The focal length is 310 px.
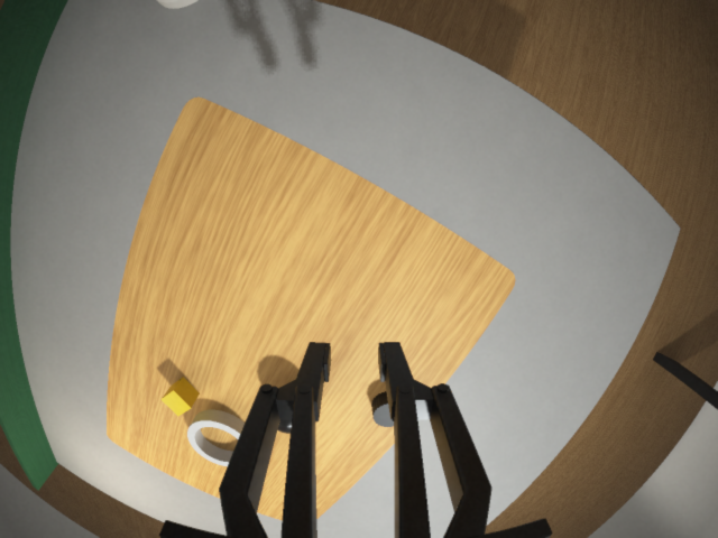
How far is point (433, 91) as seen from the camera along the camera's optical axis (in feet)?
0.930

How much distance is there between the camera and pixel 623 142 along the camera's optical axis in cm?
102.2

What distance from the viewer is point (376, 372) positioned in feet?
1.211

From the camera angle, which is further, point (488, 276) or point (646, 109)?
point (646, 109)

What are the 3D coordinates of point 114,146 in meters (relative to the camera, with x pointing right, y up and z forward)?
(-0.290, 0.146, 0.275)

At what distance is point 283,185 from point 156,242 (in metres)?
0.166

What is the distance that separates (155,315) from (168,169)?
0.179 m

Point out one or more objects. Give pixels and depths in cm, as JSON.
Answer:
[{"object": "block", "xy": [181, 396], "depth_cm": 33.5}, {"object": "cap", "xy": [381, 410], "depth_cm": 35.7}]

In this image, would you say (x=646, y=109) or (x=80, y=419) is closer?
(x=80, y=419)

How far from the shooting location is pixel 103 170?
28.1 cm

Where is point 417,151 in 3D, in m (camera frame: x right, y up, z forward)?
(0.060, 0.119, 0.301)

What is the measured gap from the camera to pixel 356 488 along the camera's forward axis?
0.437 m

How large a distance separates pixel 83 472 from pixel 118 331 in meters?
0.546

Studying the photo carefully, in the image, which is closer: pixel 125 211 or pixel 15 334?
pixel 125 211

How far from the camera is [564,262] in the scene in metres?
0.344

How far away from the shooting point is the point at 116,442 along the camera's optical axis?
1.315ft

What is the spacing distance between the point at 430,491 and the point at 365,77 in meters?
0.625

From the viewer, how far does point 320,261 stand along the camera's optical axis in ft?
1.074
